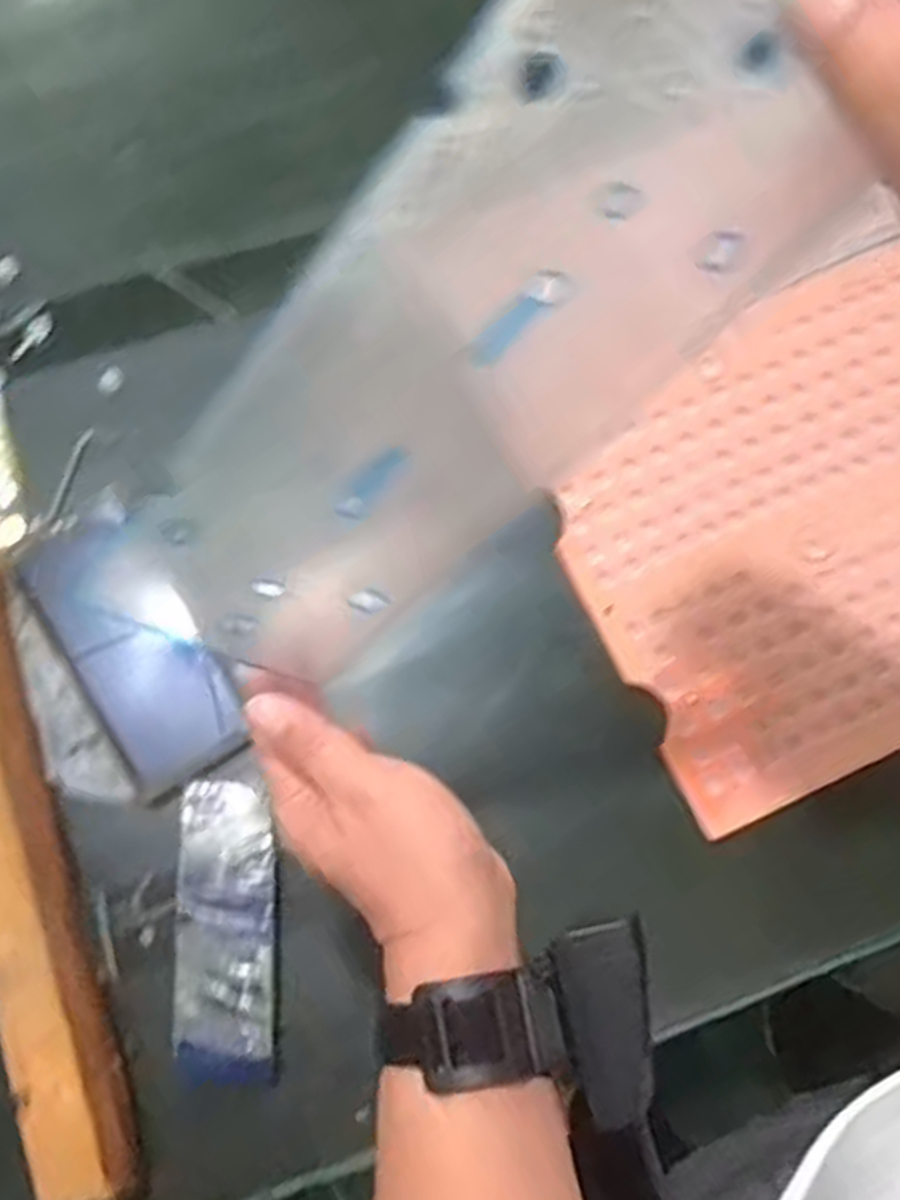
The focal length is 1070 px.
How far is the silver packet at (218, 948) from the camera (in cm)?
53.8
